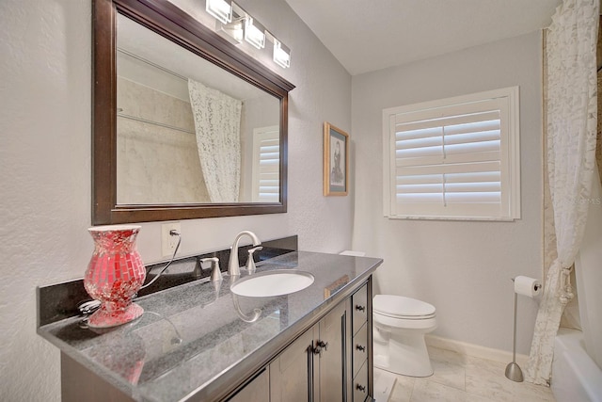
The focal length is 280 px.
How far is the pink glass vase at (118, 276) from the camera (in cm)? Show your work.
Edge pixels: (112, 225), (116, 326)
Physical size ~ 26.0 cm
Size in pixels = sqrt((116 - 112)**2 + (326 - 225)**2) = 101 px
Distance = focal length * physical size / size in pixels = 280 * 26.0 / 101 = 72.1 cm
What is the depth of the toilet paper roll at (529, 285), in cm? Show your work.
Edge pixels: (513, 282), (541, 289)
Physical size ~ 19.7 cm
Size in pixels = sqrt((541 - 513)**2 + (289 - 282)**2) = 29 px
Distance = focal length * physical size / size in pixels = 280 * 19.7 / 29 = 190.2 cm
